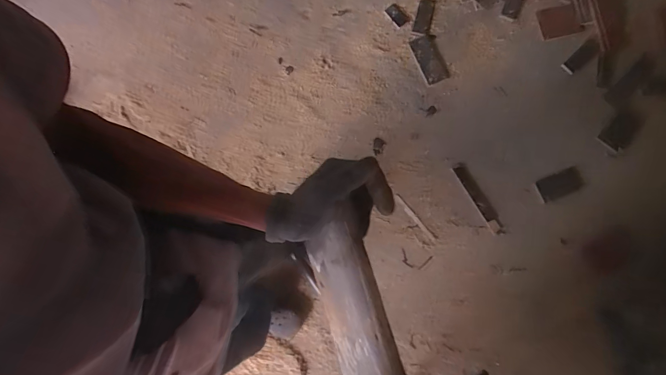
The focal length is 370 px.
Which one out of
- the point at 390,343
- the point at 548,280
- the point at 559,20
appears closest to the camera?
the point at 390,343

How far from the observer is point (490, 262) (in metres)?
1.409

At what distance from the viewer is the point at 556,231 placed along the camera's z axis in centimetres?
138.7

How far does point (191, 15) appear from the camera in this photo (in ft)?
5.528

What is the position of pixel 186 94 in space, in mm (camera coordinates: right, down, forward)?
(-623, -399, 1601)

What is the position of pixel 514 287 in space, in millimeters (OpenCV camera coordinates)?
(702, 384, 1400)

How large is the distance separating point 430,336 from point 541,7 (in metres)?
1.455

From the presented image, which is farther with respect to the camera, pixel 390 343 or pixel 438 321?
pixel 438 321

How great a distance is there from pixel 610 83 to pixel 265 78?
1453 mm

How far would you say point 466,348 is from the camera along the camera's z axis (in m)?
1.364

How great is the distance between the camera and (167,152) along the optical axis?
408 mm

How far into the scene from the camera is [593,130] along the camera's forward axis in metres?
1.450

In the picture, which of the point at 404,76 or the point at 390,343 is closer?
the point at 390,343

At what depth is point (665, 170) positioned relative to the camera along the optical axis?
142.9 centimetres

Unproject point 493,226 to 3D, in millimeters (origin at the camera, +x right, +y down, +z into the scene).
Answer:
(630, 151, 1418)

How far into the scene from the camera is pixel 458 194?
1.439 meters

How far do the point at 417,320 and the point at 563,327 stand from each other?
554 mm

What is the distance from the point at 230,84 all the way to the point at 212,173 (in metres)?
1.278

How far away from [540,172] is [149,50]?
176.2cm

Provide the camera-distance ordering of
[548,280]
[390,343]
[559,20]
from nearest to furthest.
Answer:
[390,343], [548,280], [559,20]

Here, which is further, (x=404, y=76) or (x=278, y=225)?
(x=404, y=76)

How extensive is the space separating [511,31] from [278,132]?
3.575 feet

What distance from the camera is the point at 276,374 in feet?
4.640
